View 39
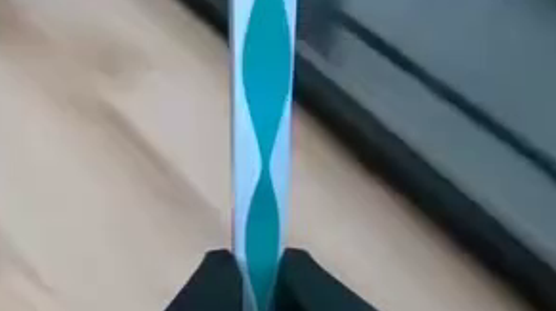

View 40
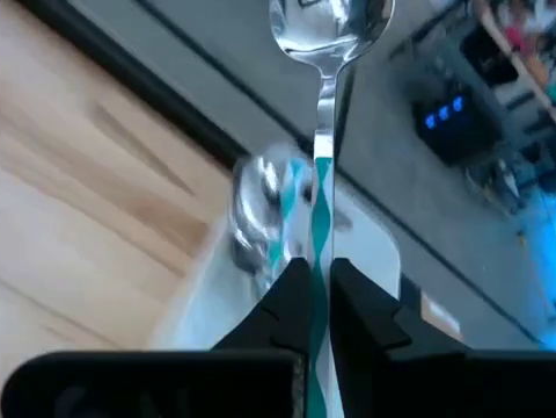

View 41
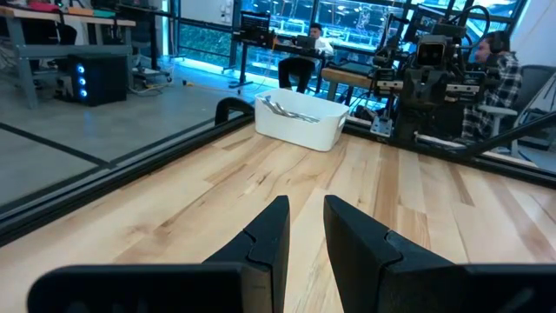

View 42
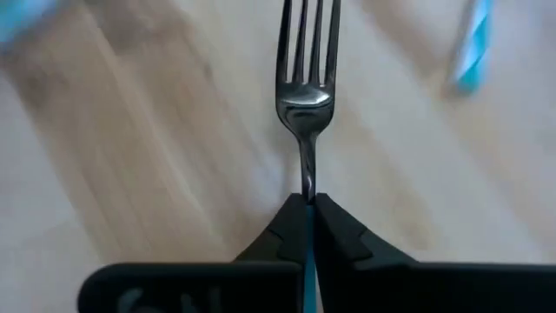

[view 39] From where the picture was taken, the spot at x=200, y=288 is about 9cm away.
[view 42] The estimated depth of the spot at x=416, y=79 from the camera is 16cm.
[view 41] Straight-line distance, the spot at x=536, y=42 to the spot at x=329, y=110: 469cm.
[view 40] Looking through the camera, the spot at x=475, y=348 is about 219cm away.
